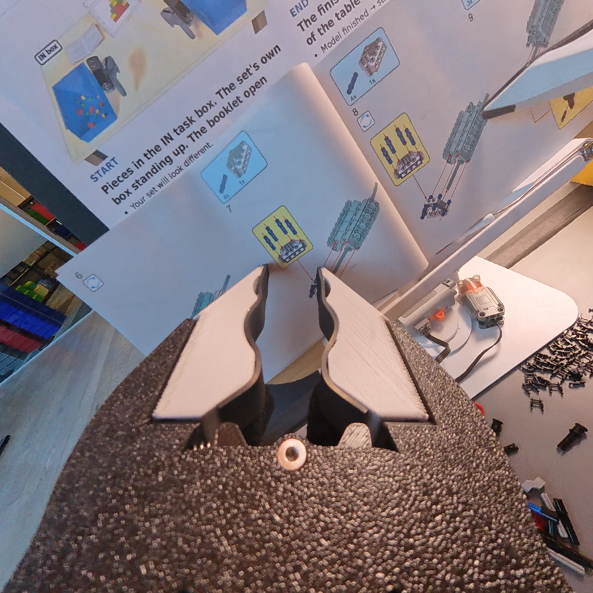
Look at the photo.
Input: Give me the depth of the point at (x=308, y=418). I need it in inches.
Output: Roughly 12.1 in.
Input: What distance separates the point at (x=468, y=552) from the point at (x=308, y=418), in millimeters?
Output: Estimated: 288 mm.
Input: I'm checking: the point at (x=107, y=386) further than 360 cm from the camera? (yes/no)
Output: No
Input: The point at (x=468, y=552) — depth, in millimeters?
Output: Depth: 40 mm.
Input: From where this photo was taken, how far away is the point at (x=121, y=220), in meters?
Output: The depth is 0.136 m.
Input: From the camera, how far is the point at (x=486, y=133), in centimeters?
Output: I'd say 14.8 cm.
